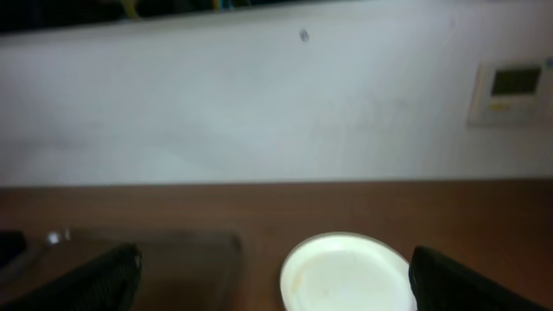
| nearer to lens (the surface at (x=136, y=147) / the surface at (x=333, y=247)) | surface at (x=333, y=247) |
| the surface at (x=257, y=17) camera depth (m) | 0.561 |
| the surface at (x=206, y=32) depth (m) | 0.583 |
| depth to the surface at (x=464, y=62) (m) | 0.546 |
| depth at the surface at (x=409, y=127) (m) | 0.611 |
| range to the surface at (x=308, y=203) (m) | 0.608 |
